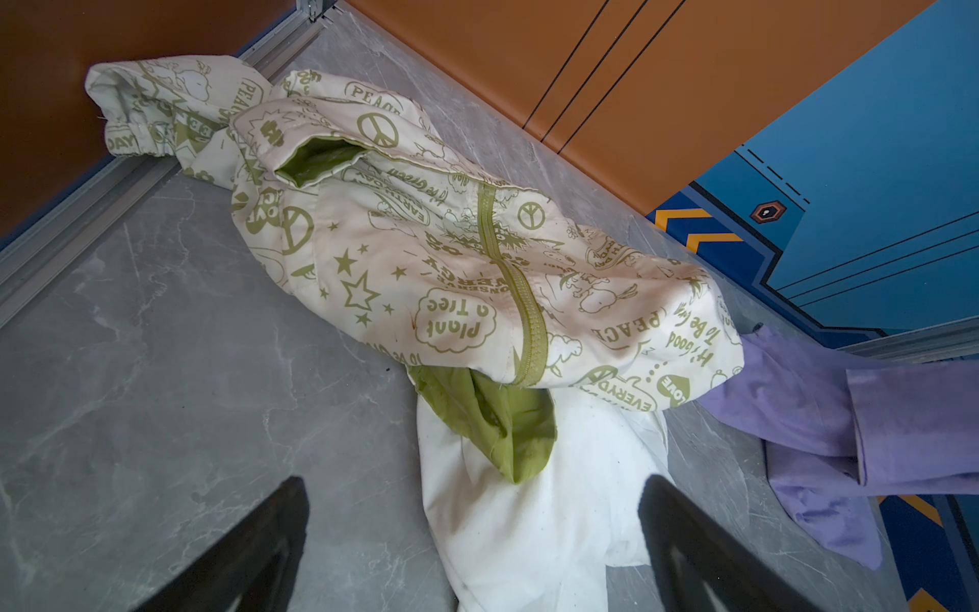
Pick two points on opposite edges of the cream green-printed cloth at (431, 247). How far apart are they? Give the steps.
True size ≈ 51.2 cm
Edges: (112, 63), (693, 398)
Size in the image = √((693 - 112)² + (398 - 63)²) = 671 px
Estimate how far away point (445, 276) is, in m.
0.222
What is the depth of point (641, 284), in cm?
25.7
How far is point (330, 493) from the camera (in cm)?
26.0
